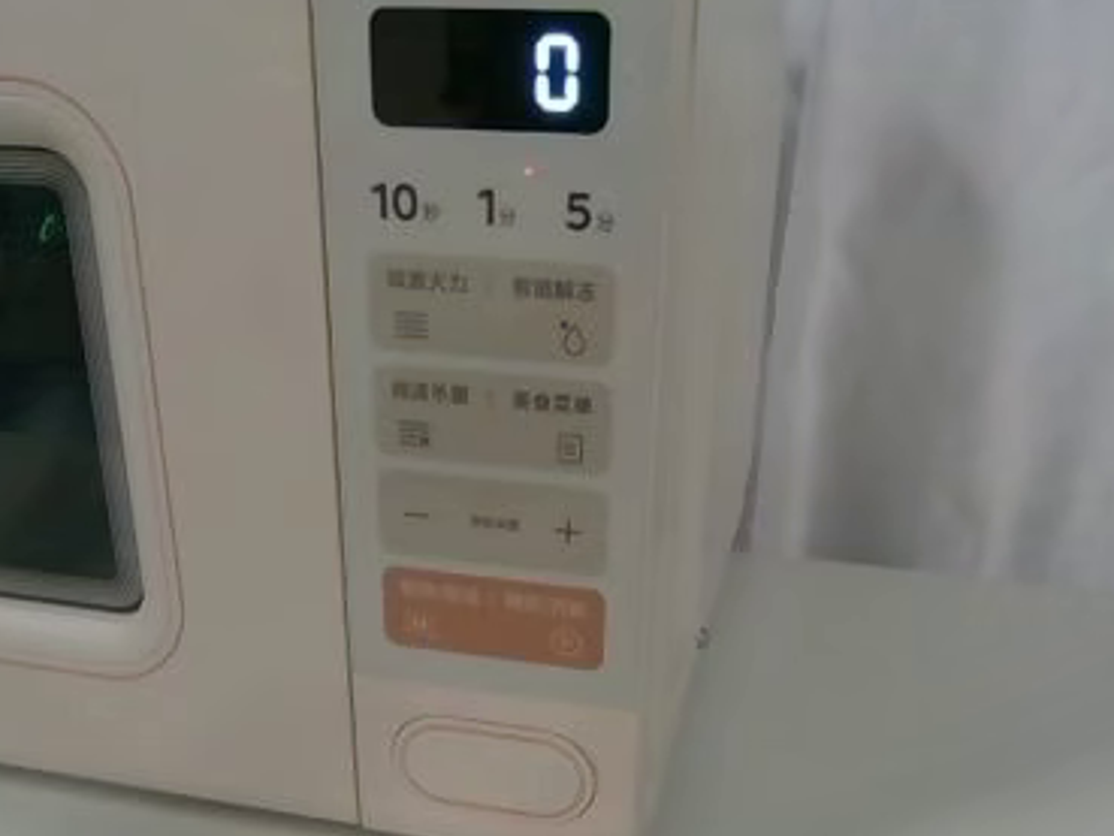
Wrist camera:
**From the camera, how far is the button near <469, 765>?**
Roughly 12.9 in.

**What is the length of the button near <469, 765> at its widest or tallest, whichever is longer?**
My estimate is 2.2 in.

